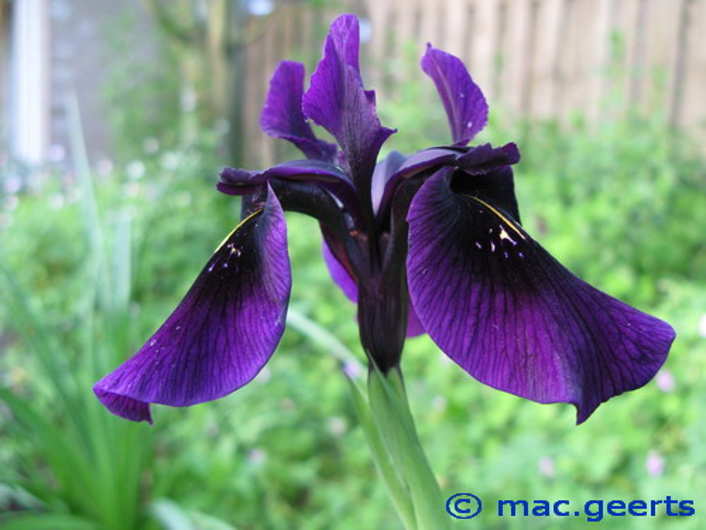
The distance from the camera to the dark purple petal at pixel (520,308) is 140 mm.
